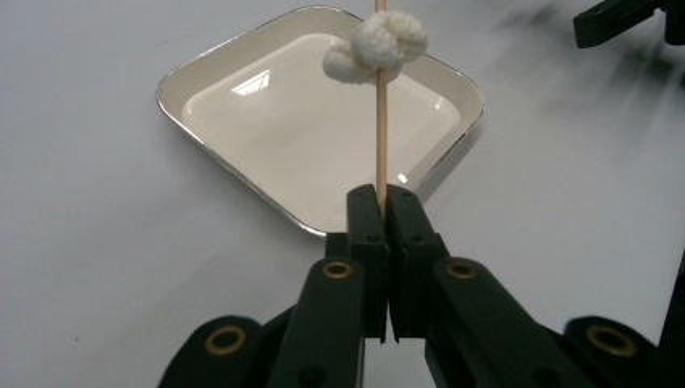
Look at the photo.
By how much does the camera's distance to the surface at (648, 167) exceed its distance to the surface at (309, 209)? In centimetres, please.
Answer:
about 4.4 cm
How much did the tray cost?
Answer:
I can't tell from the photo
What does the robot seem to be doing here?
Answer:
Holding a skewer of white pieces over a tray
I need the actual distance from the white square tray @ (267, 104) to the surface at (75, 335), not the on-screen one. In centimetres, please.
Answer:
about 14.8 cm
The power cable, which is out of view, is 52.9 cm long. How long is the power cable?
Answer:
52.9 cm
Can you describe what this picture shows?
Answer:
A black robotic gripper holds a thin wooden stick with puffy white pieces on it, above a cream-colored tray with a metallic-looking rim on a pale surface.
